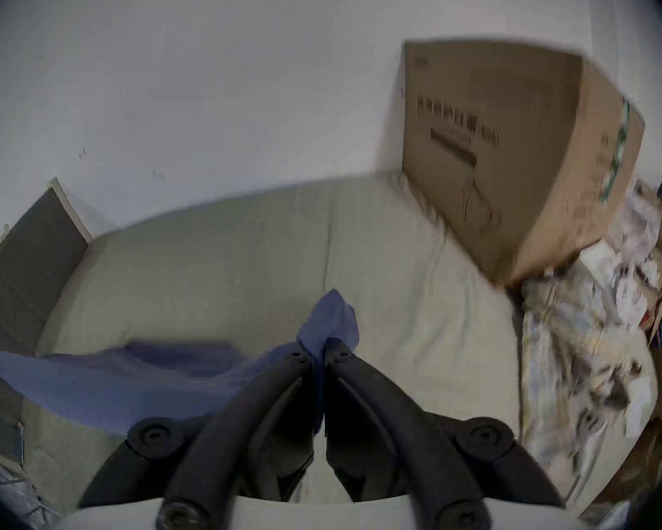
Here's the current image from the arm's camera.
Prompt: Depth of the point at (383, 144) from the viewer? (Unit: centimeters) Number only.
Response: 76.0

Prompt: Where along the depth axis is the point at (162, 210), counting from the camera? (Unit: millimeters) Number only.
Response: 781

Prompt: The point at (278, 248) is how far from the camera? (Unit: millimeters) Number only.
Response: 575

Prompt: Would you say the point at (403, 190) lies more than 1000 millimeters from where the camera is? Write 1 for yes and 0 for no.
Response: 0

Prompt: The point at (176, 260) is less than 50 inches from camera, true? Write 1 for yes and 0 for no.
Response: 1

